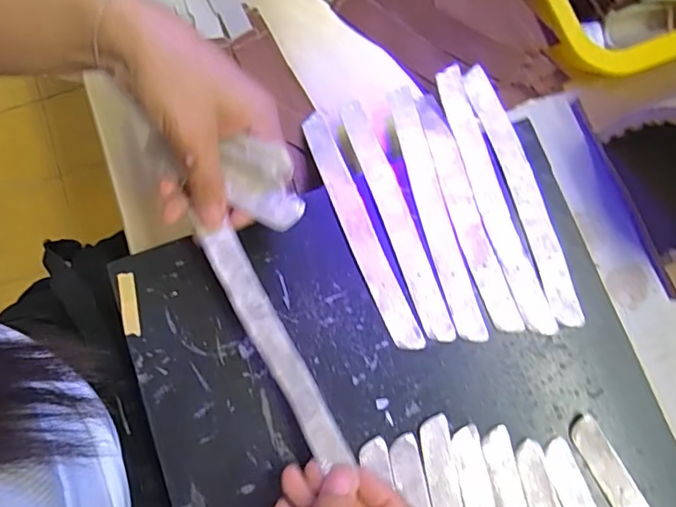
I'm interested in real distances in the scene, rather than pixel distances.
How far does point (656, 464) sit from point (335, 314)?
0.707 ft

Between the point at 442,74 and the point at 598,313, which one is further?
the point at 442,74

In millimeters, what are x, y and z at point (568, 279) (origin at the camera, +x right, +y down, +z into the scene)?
(150, 17, 340)

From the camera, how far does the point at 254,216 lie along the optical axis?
1.002 feet

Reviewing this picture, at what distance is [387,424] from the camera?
32.7cm

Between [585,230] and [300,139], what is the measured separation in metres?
0.23

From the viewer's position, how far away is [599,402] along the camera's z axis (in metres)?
0.33

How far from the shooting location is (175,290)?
0.35 meters

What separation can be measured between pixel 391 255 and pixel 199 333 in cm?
13.6

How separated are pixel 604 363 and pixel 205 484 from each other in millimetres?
261

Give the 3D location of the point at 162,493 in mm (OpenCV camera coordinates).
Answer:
(-125, 171, 377)

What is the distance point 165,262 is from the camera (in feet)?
1.16

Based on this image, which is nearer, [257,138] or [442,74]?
[257,138]

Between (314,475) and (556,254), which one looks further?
(556,254)

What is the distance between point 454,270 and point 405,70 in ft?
0.58

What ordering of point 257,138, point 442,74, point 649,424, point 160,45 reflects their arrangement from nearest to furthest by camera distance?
point 160,45 → point 257,138 → point 649,424 → point 442,74

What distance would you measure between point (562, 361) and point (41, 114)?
4.174 ft

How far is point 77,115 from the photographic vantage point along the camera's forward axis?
1.23 metres

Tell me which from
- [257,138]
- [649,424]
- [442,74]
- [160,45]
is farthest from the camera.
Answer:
[442,74]

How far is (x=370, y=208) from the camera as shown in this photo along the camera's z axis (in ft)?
1.15

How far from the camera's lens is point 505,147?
356mm

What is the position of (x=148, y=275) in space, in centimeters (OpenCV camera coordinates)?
(-12.7, 1.5, 35.3)

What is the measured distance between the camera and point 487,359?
0.33 meters
